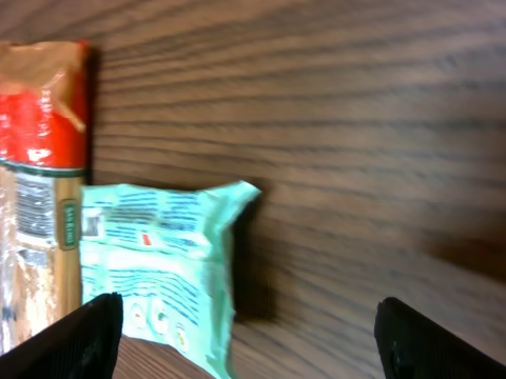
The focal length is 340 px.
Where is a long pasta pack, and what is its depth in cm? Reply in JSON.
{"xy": [28, 88], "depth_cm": 18.5}
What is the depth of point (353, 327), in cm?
12.9
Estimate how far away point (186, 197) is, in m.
0.145
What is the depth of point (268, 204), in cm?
14.3
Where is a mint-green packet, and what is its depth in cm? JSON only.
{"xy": [155, 245], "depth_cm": 15.1}
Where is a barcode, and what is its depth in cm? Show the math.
Position in the image: (34, 190)
Edges: (34, 180), (34, 236)
Span in the image = 236 − 180 = 56 px
Real span ≈ 3.3 cm
Distance from the camera = focal length × real span ÷ span in the image = 340 × 3.3 ÷ 56 = 20.0 cm
